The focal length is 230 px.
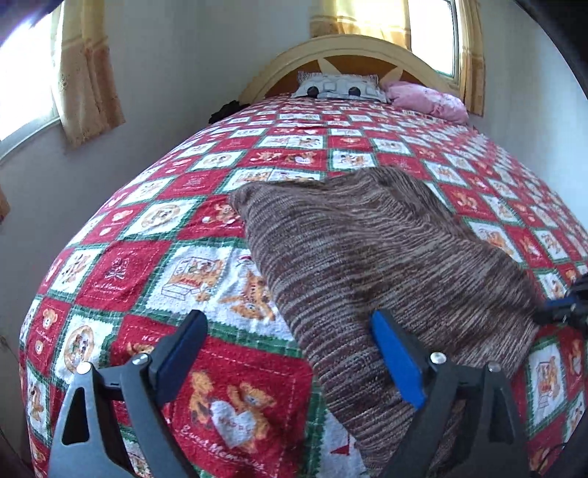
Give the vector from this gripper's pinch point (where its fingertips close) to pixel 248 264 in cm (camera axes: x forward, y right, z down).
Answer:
(5.1, -3.1, -2.4)

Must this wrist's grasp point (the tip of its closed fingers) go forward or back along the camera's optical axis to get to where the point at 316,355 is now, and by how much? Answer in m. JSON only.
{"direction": "back", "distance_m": 0.035}

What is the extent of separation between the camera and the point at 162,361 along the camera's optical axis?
0.063 m

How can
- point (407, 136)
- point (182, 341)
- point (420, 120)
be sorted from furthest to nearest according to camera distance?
point (420, 120) > point (407, 136) > point (182, 341)

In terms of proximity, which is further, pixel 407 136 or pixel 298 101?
pixel 298 101

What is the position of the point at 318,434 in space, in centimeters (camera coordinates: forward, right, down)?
(9.0, 1.6, 9.8)

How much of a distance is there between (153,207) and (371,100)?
1428mm

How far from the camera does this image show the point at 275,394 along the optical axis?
0.108m

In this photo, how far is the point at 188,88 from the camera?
4.669ft

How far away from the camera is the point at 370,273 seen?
122 mm

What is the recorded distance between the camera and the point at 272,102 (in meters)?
1.064

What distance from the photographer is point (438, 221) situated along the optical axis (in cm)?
17.0

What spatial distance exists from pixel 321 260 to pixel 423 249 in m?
0.084

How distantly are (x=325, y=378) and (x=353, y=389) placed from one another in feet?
0.045

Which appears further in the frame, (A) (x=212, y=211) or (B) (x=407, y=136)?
(B) (x=407, y=136)

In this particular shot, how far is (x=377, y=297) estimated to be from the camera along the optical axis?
0.111 meters

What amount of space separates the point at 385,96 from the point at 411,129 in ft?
2.779

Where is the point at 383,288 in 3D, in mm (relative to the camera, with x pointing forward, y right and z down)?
(116, 54, 21)

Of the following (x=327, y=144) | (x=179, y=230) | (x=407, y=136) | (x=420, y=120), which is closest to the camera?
(x=179, y=230)

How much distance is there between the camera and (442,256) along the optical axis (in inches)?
5.47

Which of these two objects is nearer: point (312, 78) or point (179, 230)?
point (179, 230)

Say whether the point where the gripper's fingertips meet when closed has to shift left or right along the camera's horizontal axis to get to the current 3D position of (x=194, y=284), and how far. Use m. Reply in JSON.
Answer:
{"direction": "left", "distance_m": 0.074}

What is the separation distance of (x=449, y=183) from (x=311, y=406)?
379 mm

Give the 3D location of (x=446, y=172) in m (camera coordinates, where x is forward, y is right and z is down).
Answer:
(0.325, 0.298, -0.146)

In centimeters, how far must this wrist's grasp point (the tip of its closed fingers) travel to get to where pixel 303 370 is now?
3.8

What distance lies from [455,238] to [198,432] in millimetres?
233

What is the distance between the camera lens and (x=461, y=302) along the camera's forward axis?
4.38 inches
